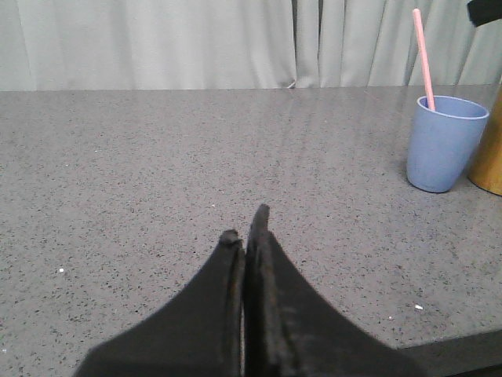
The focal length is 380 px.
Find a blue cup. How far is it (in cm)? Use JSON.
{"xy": [445, 137], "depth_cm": 44.1}
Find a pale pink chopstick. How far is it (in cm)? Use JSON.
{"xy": [420, 39], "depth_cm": 46.0}
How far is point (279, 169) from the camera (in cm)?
52.8
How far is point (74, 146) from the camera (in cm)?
55.8
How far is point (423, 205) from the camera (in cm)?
46.2
